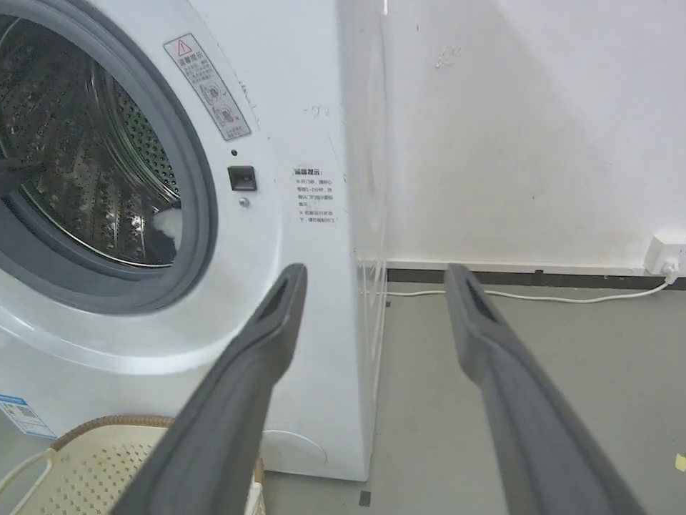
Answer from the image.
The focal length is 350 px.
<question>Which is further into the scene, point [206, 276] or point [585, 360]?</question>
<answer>Point [585, 360] is further away.</answer>
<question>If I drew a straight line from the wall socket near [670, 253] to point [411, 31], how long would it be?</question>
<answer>I get 787 mm.</answer>
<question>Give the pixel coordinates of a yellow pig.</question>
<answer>I can't tell, because I don't see any yellow pig.</answer>
